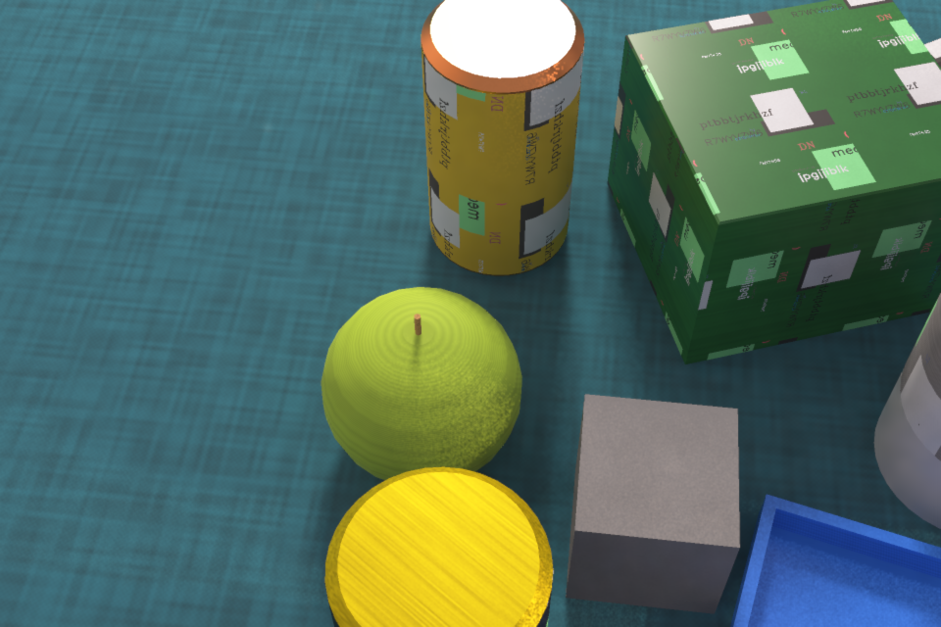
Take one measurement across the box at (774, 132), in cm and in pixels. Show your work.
Actual size: about 14.4 cm
Edges: (754, 14), (810, 337)
Size in the image = sqrt((810 - 754)^2 + (337 - 14)^2) = 328 px
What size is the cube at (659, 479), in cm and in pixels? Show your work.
Actual size: about 7.9 cm
Edges: (648, 605), (667, 401)
Size in the image = sqrt((667 - 648)^2 + (605 - 401)^2) = 205 px
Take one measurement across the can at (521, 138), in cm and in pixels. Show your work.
Actual size: about 6.4 cm
Edges: (425, 138), (575, 138)
Size in the image = 575 - 425 = 150 px
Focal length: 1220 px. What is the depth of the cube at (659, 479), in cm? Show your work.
Depth = focal length * actual size / size in the image = 1220 * 7.9 / 205 = 47.0 cm
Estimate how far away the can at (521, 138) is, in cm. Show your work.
Depth = focal length * actual size / size in the image = 1220 * 6.4 / 150 = 52.1 cm
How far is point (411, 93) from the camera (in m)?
0.641
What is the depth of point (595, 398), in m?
0.458
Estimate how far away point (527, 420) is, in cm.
52.0
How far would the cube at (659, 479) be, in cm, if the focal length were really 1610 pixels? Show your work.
Depth = focal length * actual size / size in the image = 1610 * 7.9 / 205 = 62.0 cm
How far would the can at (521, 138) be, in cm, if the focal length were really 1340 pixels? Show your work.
Depth = focal length * actual size / size in the image = 1340 * 6.4 / 150 = 57.2 cm
